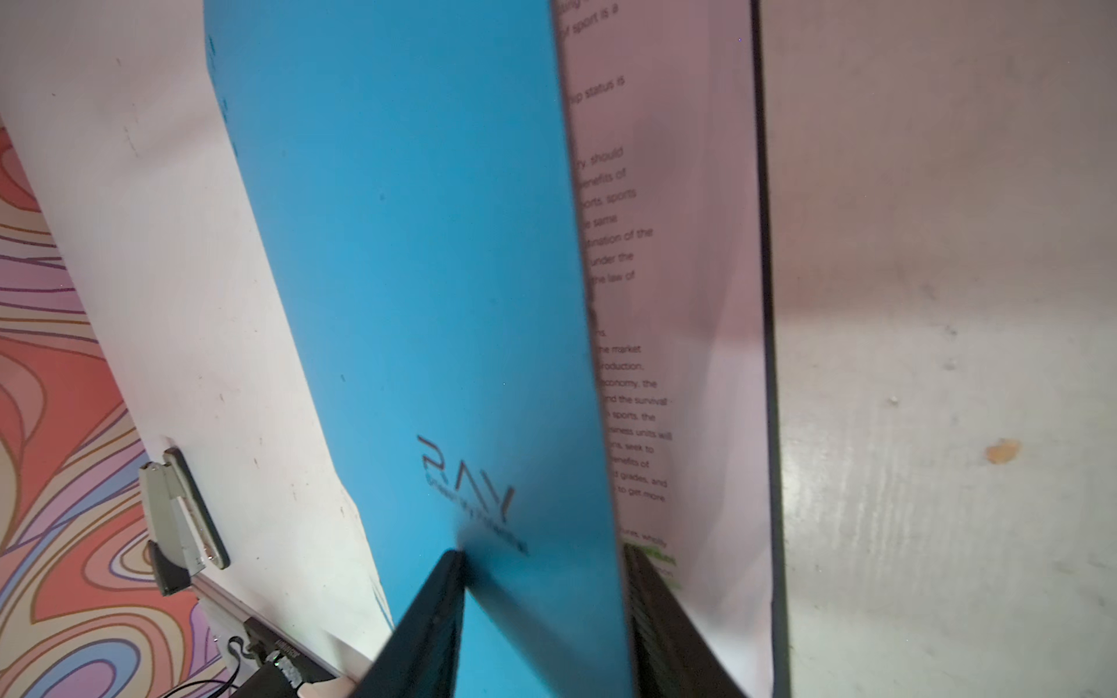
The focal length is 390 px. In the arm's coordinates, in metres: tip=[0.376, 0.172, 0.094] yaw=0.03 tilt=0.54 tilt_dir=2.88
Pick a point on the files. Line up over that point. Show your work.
Files: at (682, 303)
Going straight down, the gripper lands at: (631, 423)
Offset right in the image ≈ 0.014 m
Offset up in the image ≈ 0.049 m
Image right, in the arm's axes = (cos(yaw), sin(yaw)) = (cos(0.03), sin(0.03)) = (1.000, 0.030)
Image up, in the arm's axes = (-sin(yaw), cos(yaw)) = (-0.030, 1.000)
Move = offset right * image right + offset up * image up = 0.014 * (1.000, 0.030) + 0.049 * (-0.030, 1.000) = (0.013, 0.049) m
New position = tip + move = (0.376, 0.172) + (0.013, 0.049) = (0.389, 0.221) m
Length of the move = sqrt(0.013^2 + 0.049^2) = 0.051 m
Lined up already (within 0.02 m)? 0.051 >= 0.02, so no
